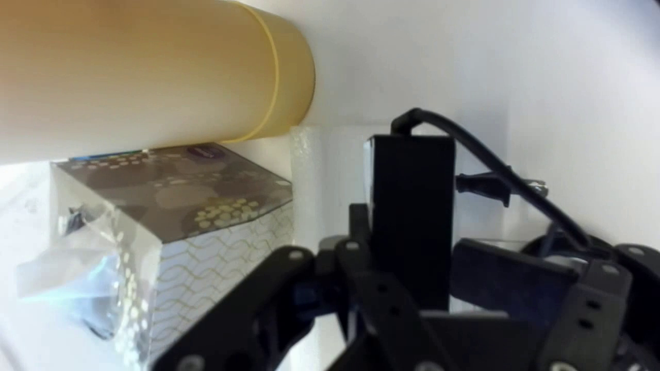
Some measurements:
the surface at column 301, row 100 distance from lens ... 266 millimeters
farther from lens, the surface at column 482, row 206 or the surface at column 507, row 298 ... the surface at column 482, row 206
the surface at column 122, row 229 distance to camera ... 209 millimeters
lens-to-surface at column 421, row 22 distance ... 231 millimeters
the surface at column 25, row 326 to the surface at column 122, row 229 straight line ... 263 millimeters
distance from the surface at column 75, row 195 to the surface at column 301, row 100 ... 153 millimeters
